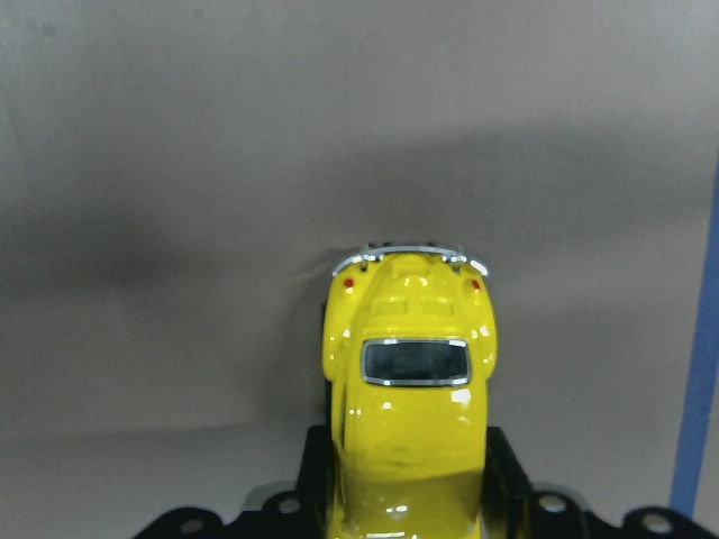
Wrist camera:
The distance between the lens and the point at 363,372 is 0.132 metres.
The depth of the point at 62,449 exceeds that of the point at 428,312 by 0.021 metres.
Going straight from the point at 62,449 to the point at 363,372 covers 0.097 metres.
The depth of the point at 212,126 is 0.130 metres.
